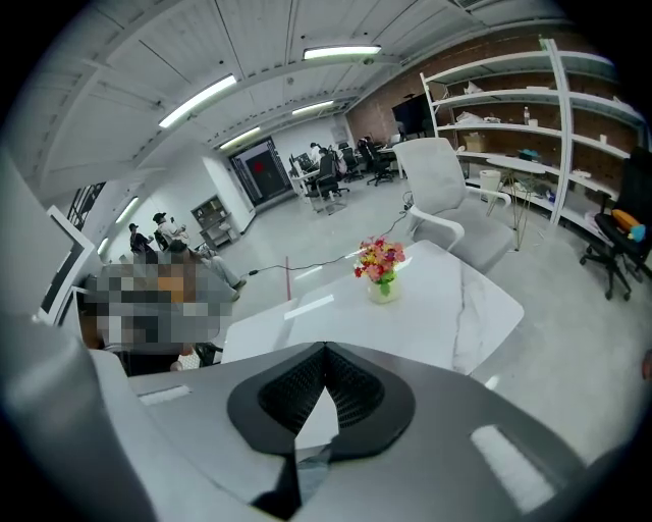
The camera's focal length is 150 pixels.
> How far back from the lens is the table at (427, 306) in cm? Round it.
Maybe 40 cm.
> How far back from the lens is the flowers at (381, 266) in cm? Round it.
Maybe 37 cm.
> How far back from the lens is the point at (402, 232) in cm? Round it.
Maybe 147 cm.
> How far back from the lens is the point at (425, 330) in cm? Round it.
Maybe 35 cm.
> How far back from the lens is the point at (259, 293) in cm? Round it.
Maybe 150 cm.
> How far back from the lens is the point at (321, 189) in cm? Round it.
Maybe 237 cm.
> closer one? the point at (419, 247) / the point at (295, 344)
The point at (295, 344) is closer to the camera.
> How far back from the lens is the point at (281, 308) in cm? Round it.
I'd say 60 cm.
